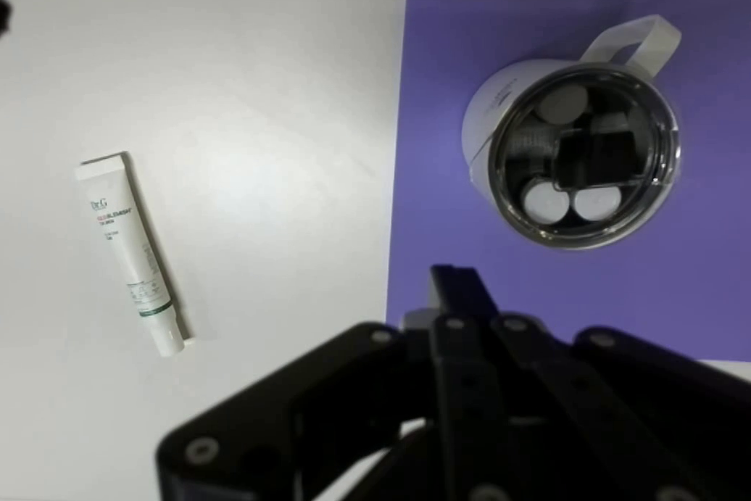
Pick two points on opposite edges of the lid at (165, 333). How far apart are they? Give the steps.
Real size ~ 3.4 cm
Opposite edges: (157, 312), (173, 354)
Apparent size = sqrt((173 - 157)**2 + (354 - 312)**2) = 45 px
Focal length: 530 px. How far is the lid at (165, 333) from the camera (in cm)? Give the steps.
Depth = focal length * real size / apparent size = 530 * 3.4 / 45 = 40.0 cm
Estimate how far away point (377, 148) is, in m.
0.34
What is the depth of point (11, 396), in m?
0.42
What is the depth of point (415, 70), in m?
0.33
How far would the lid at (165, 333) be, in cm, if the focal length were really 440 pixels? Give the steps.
Depth = focal length * real size / apparent size = 440 * 3.4 / 45 = 33.2 cm
